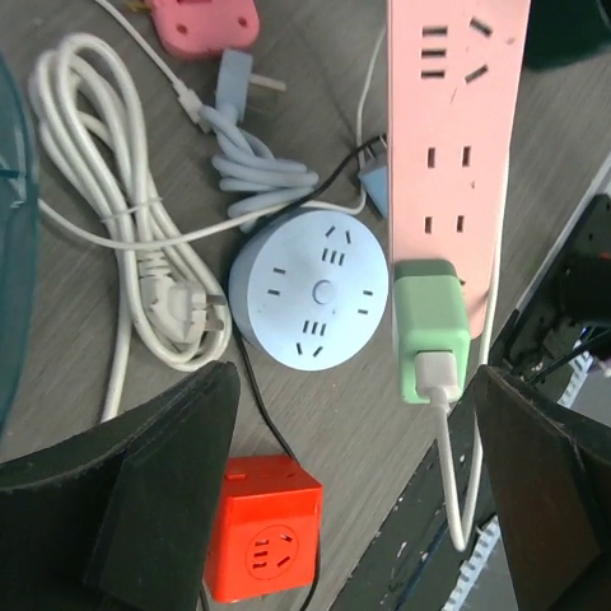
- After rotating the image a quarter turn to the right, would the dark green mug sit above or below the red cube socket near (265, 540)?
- below
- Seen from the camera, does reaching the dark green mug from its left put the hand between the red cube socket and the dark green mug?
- yes
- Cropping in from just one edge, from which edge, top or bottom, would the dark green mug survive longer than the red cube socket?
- bottom
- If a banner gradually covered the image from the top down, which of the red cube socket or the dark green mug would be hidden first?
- the dark green mug
